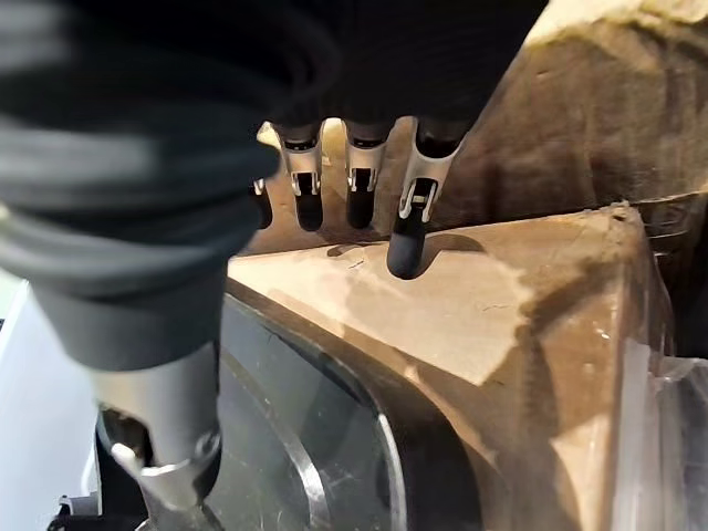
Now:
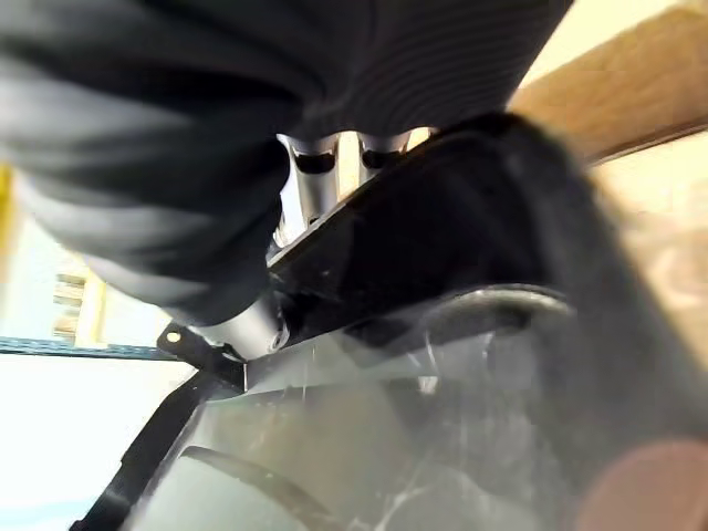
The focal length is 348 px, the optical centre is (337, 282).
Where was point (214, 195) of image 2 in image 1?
on the gripper
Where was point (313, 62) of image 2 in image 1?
on the gripper
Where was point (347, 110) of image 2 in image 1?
on the gripper
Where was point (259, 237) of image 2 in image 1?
on the gripper
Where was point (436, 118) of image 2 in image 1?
on the gripper
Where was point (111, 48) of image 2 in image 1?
on the gripper
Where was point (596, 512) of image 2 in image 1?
out of view
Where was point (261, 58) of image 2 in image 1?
on the gripper
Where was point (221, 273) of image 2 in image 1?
on the gripper
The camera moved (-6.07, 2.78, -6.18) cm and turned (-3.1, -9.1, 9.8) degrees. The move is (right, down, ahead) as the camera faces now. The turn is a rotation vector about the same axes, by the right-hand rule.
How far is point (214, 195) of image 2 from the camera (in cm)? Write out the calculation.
Match in image 1: it moves with the camera, so can't triangulate
Depth ≈ 6.9 cm
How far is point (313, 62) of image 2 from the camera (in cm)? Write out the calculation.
Match in image 1: it moves with the camera, so can't triangulate
Depth ≈ 5.7 cm
